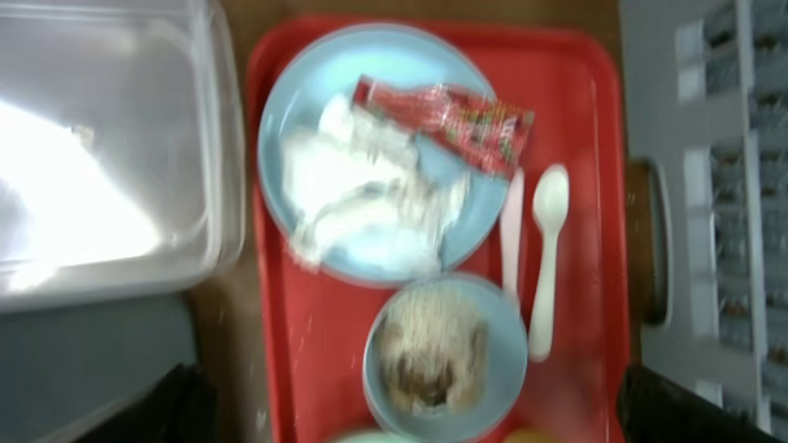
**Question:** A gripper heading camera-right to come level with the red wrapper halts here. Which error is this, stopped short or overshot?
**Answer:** Stopped short

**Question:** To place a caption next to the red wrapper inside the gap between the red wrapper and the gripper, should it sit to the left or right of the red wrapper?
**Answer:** Left

